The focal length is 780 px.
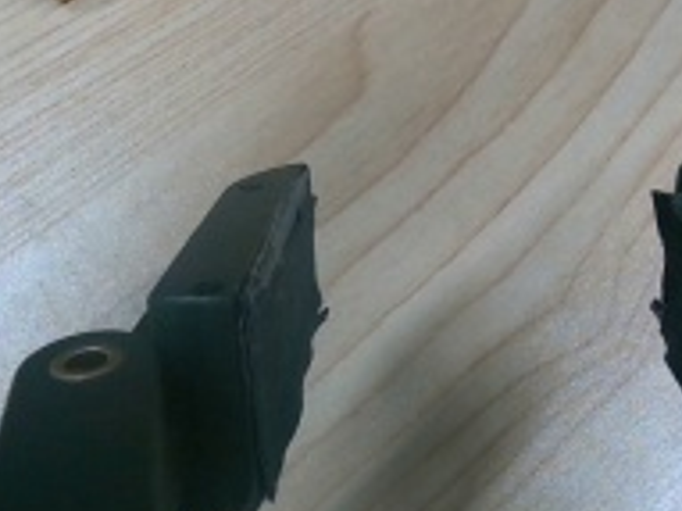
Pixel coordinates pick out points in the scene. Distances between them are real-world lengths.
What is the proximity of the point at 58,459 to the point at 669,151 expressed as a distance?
4.84 inches

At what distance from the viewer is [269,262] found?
8.5cm

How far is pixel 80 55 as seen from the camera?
0.15 m

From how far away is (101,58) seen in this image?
15.0cm

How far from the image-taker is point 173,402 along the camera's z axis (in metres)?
0.08

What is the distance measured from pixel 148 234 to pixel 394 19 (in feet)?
0.21

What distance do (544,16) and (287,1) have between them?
5.2 centimetres

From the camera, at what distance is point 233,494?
0.08m

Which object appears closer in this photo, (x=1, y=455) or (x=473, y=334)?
(x=1, y=455)

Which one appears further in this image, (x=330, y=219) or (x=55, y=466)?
(x=330, y=219)

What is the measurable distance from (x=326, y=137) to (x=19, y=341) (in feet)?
0.20

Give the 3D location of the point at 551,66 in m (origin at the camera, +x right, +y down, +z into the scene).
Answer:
(0.042, -0.038, 0.151)

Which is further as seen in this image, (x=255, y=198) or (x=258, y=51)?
(x=258, y=51)

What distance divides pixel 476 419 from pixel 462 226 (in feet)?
0.11

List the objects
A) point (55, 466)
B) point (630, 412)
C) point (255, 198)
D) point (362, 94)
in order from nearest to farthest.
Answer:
point (55, 466), point (255, 198), point (630, 412), point (362, 94)

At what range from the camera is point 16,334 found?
13.3 centimetres

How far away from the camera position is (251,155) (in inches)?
5.66

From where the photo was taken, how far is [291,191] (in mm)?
100

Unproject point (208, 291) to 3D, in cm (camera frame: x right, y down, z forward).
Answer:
(-1.3, 0.3, 7.9)

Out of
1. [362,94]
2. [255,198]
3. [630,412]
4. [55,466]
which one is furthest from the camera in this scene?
[362,94]

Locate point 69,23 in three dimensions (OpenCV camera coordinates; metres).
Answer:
(-0.050, -0.044, 0.153)

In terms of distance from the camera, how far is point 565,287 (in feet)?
0.44

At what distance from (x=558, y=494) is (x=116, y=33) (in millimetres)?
116
